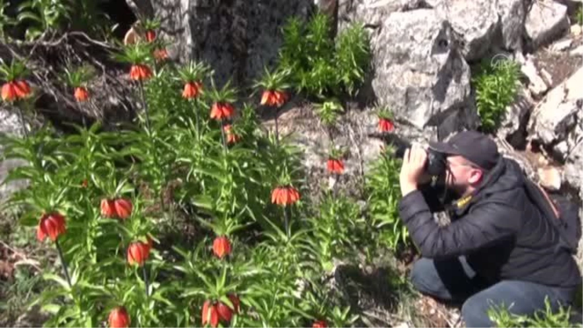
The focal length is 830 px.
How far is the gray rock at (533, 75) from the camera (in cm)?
687.5
